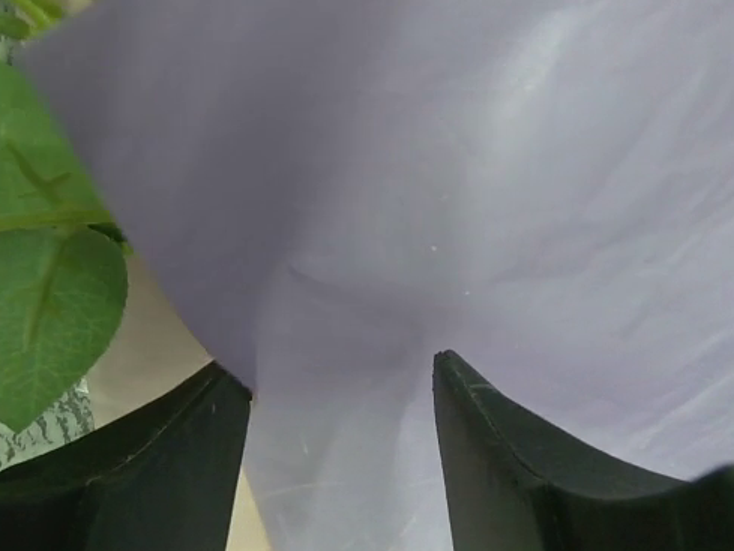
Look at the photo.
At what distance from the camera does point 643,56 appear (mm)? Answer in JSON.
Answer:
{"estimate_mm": 167}
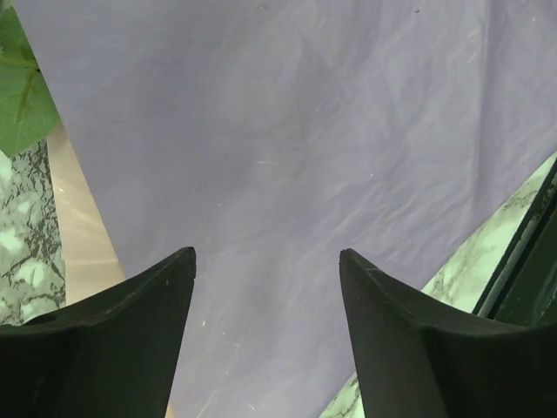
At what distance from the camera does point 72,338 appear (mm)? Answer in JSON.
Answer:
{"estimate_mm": 62}
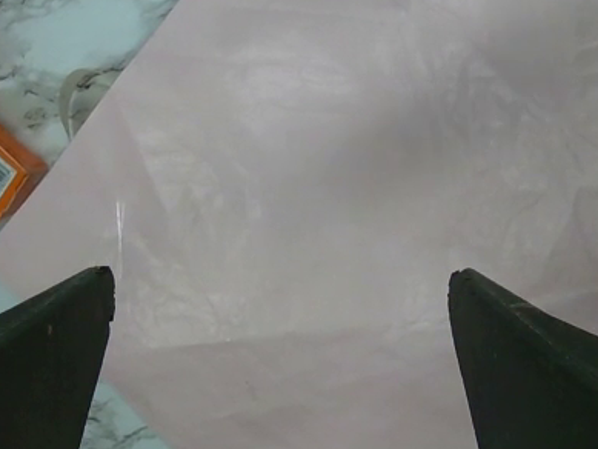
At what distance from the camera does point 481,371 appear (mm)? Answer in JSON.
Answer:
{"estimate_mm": 126}
